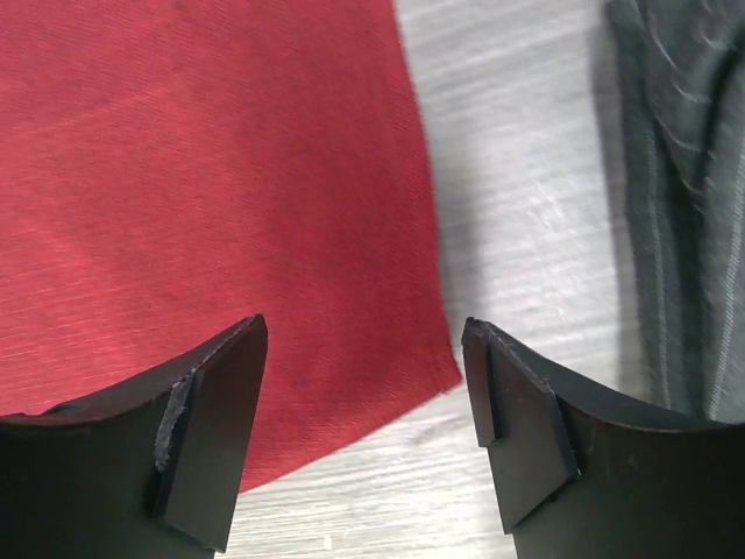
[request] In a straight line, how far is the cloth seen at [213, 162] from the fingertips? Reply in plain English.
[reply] The separation between the fingertips and the cloth seen at [213, 162] measures 0.086m.
